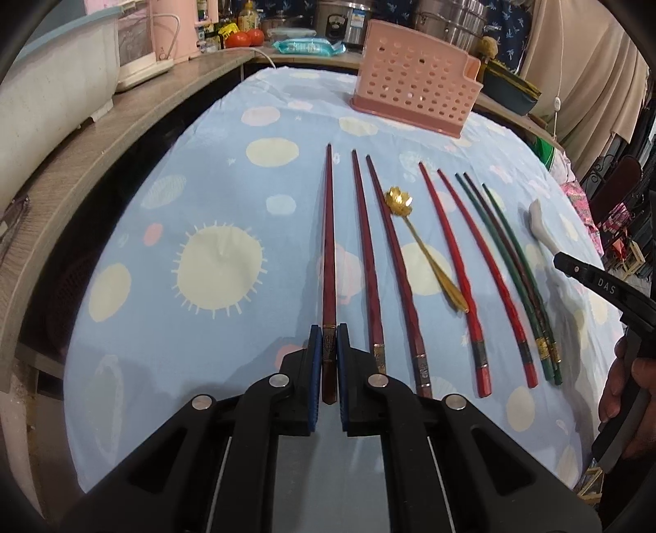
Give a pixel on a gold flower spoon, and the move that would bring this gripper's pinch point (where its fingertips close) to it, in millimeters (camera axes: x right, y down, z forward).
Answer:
[422, 246], offset (73, -50, 56)

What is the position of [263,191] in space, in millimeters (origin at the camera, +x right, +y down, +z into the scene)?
(-54, -61, 195)

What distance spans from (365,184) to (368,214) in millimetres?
38

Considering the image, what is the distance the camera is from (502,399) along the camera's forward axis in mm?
124

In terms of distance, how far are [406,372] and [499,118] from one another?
871mm

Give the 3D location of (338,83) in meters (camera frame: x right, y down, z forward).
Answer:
(0.018, -0.340, 0.382)

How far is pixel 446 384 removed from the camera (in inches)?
5.13

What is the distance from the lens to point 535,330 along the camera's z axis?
15.6cm

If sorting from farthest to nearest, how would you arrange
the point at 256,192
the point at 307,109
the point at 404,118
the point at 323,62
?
the point at 323,62 > the point at 404,118 > the point at 307,109 > the point at 256,192

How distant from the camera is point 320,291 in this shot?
15.5 cm

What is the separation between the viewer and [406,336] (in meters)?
0.145

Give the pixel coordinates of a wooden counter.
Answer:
(98, 140)

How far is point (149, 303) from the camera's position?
132mm

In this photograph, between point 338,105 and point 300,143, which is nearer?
point 300,143

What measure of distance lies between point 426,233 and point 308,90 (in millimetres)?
311

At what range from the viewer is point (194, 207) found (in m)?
0.178

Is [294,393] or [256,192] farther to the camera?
[256,192]

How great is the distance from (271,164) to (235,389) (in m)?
0.188

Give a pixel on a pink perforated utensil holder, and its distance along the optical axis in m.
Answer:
(414, 94), 0.280 m

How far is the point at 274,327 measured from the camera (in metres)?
0.138
